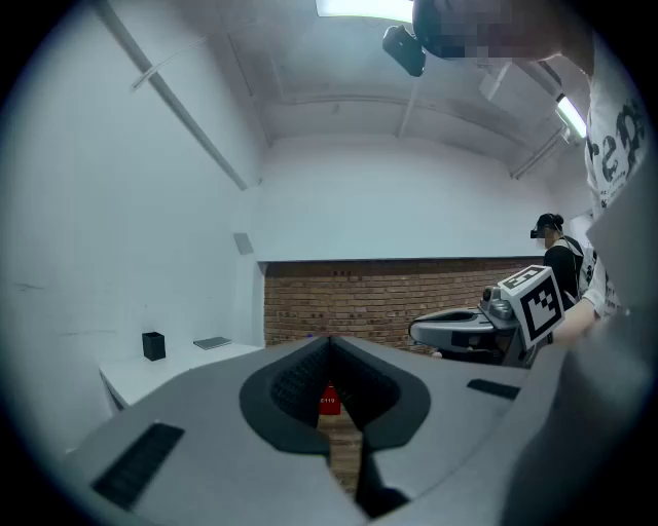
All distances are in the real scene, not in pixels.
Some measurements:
the spot at (260, 142) / the spot at (375, 329) distance: 2.54 m
the spot at (402, 254) distance from viewpoint: 1.45 m
the spot at (323, 185) depth from viewpoint: 1.61 m
depth of the spot at (260, 142): 1.55 m
lens-to-spot at (335, 195) distance: 1.58 m
camera range to the spot at (275, 311): 1.56 m
